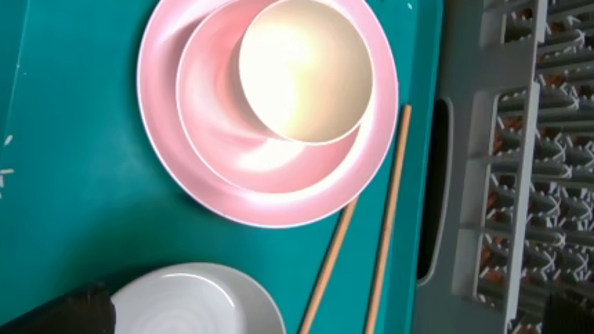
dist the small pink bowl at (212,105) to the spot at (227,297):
0.124 meters
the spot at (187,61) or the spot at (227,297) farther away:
the spot at (227,297)
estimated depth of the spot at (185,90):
0.272 meters
